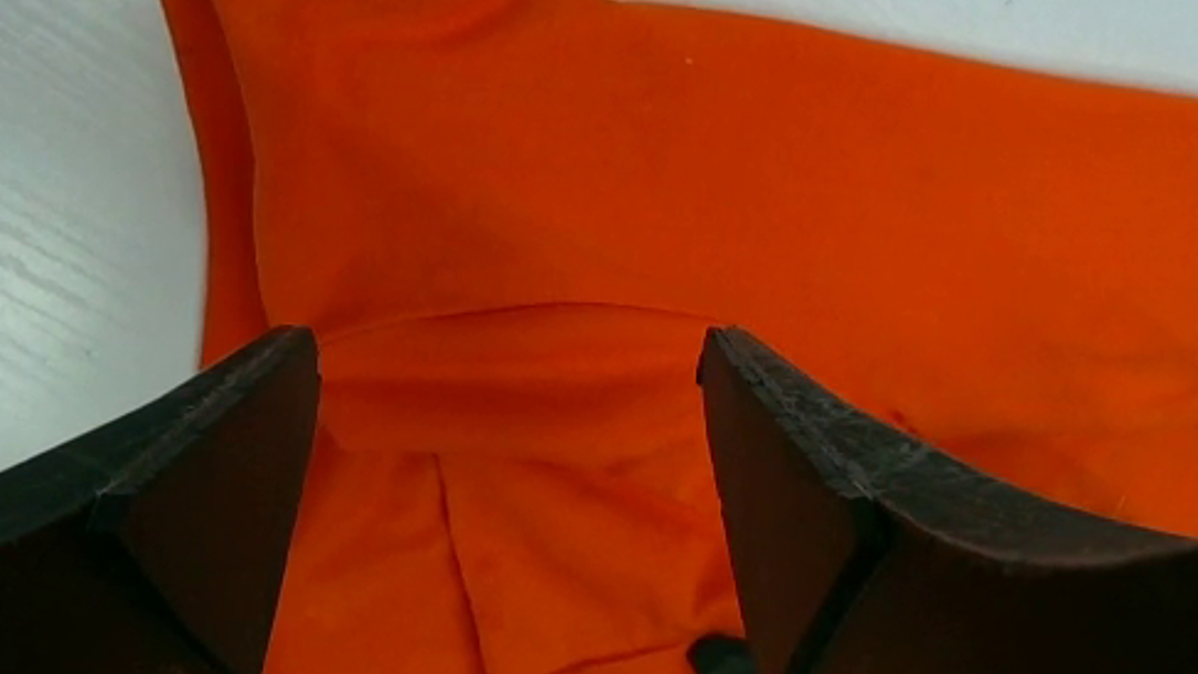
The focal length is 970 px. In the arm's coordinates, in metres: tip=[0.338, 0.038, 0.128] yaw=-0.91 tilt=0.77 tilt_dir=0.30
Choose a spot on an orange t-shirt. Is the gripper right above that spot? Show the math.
Orange t-shirt: pixel (507, 188)
Where the gripper would land: (383, 232)
Offset right in the image ≈ 0.034 m
Offset up in the image ≈ 0.010 m
Image right, in the arm's axes = (cos(yaw), sin(yaw)) = (cos(-0.91), sin(-0.91)) = (0.614, -0.790)
Image up, in the arm's axes = (-sin(yaw), cos(yaw)) = (0.790, 0.614)
Move = offset right · image right + offset up · image up = 0.034 · (0.614, -0.790) + 0.010 · (0.790, 0.614) = (0.029, -0.021) m
Target = tip + move = (0.338, 0.038) + (0.029, -0.021) = (0.367, 0.017) m
Length of the move = √(0.029² + (-0.021)²) = 0.036 m
Lined up (within 0.02 m)? 0.036 ≥ 0.02, so no
